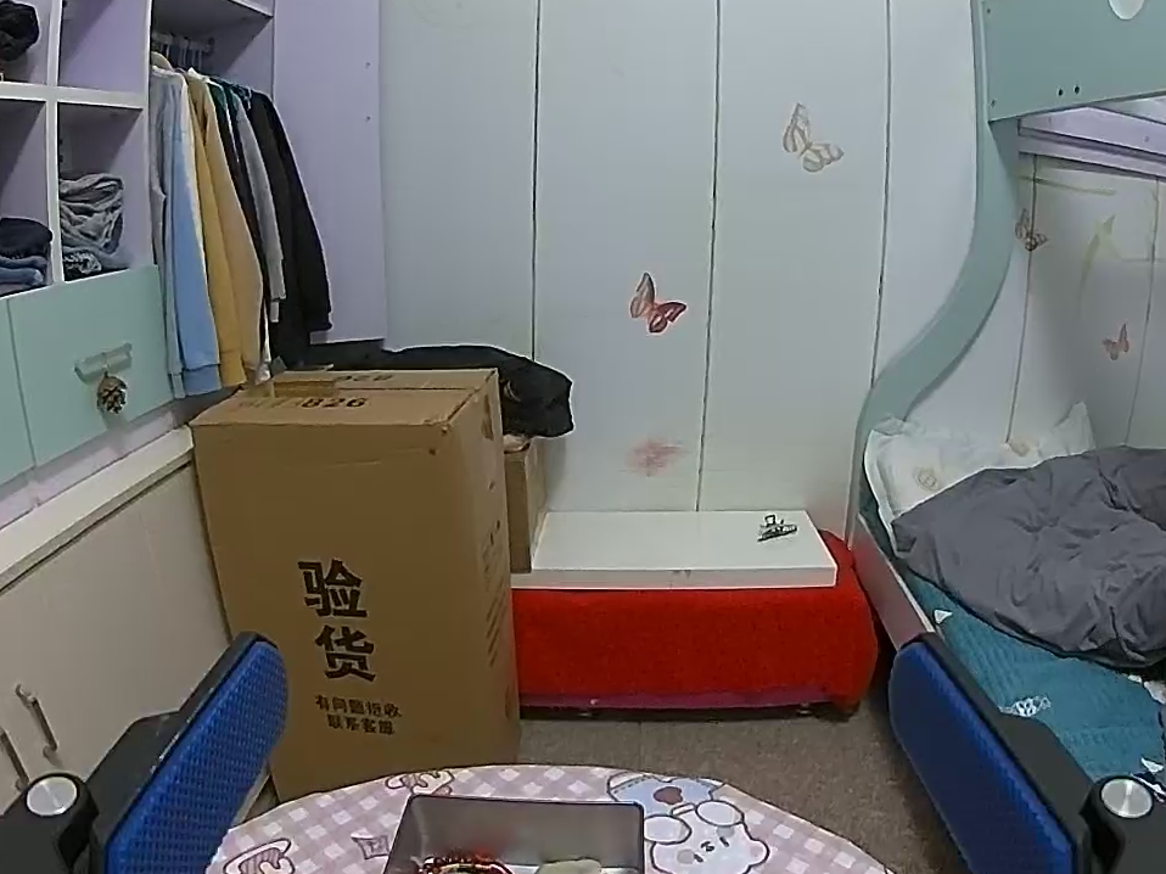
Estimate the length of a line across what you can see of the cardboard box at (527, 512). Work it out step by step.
True size ≈ 26.9 cm
Edges: (524, 438), (530, 570)
Size in the image = √((530 - 524)² + (570 - 438)²) = 132 px
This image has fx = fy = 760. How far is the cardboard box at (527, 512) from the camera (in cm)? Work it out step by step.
Depth = focal length · true size / size in the image = 760 · 26.9 / 132 = 154.9 cm
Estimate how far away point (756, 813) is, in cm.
46.9
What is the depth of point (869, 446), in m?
1.66
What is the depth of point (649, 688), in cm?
154.0
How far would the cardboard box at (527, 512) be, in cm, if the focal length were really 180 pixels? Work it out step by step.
Depth = focal length · true size / size in the image = 180 · 26.9 / 132 = 36.7 cm
